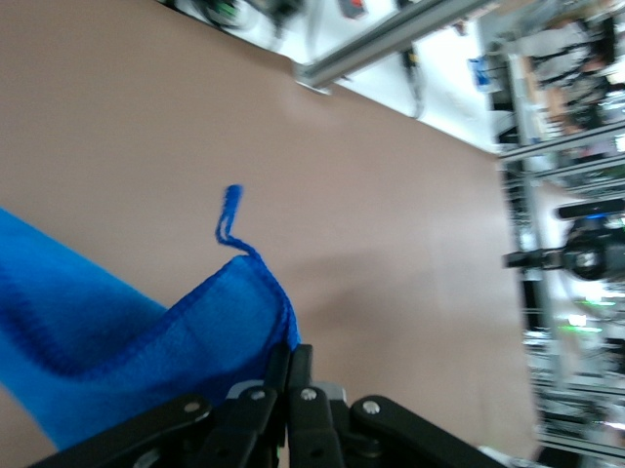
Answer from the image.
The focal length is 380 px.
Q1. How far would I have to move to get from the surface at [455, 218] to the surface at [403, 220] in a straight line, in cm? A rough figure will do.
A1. ~34 cm

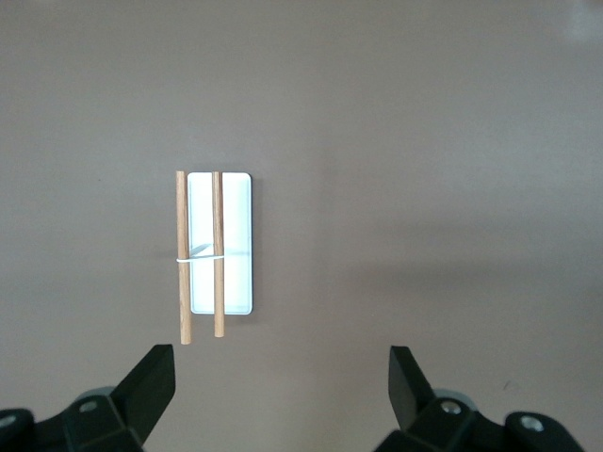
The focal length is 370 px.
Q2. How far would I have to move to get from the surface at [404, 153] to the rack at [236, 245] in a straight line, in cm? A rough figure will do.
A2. ~32 cm

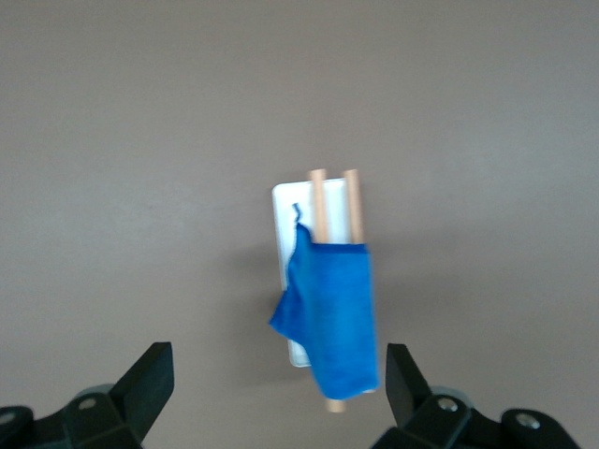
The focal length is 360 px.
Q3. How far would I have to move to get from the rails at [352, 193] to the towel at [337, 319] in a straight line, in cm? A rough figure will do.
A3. ~13 cm

